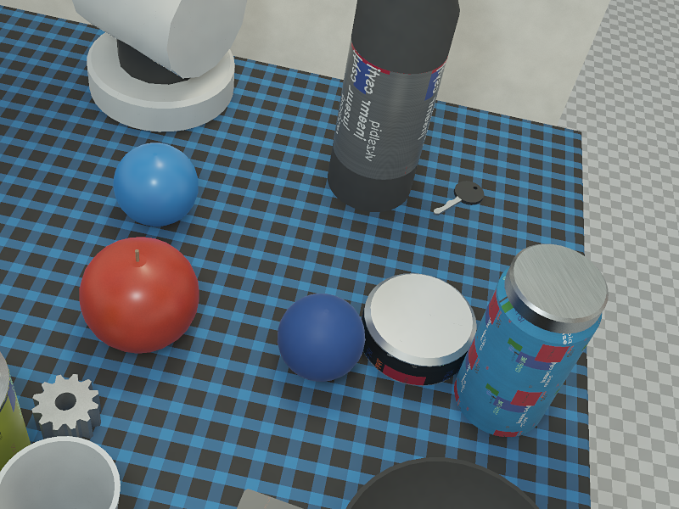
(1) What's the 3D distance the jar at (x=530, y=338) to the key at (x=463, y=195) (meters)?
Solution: 0.265
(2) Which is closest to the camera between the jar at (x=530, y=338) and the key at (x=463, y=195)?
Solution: jar
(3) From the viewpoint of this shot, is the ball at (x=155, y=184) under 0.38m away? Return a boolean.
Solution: False
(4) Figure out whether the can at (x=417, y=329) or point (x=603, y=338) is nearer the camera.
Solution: can at (x=417, y=329)
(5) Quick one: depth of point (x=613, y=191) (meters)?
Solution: 1.826
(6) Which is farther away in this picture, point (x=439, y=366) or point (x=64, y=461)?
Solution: point (x=439, y=366)
